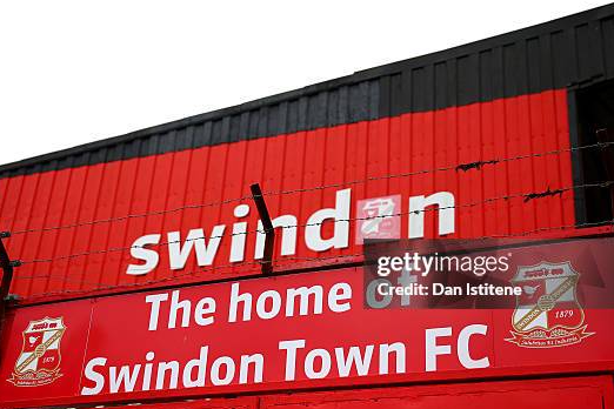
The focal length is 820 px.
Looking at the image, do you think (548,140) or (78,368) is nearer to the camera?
(78,368)

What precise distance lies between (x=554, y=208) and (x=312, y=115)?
4673 millimetres

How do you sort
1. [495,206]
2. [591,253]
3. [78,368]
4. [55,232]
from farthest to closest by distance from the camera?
[55,232]
[495,206]
[78,368]
[591,253]

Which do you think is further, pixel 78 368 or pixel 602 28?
pixel 602 28

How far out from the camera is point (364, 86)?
13.9m

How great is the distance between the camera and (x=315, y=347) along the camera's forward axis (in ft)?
20.5

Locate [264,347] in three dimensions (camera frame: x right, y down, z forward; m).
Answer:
(-0.34, 1.12, 6.46)

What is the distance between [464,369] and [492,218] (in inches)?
249

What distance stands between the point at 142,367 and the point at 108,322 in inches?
24.3

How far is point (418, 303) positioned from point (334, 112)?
26.9 ft

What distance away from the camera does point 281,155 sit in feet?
45.9

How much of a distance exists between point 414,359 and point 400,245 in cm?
90

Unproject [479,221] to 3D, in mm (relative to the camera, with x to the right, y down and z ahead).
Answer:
(2466, 244, 11779)

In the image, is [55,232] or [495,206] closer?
[495,206]

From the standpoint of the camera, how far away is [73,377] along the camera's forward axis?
7156mm

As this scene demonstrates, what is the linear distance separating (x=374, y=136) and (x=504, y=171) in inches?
90.1

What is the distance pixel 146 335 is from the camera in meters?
7.04

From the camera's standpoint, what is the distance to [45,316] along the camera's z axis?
7635mm

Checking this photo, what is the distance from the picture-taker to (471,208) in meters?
12.0

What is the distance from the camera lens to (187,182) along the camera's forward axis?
14640mm

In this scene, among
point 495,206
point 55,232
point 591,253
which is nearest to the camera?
point 591,253

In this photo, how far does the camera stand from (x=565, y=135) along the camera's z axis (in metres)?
11.6

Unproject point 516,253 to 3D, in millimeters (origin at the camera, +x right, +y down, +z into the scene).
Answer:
(1481, 344, 5813)
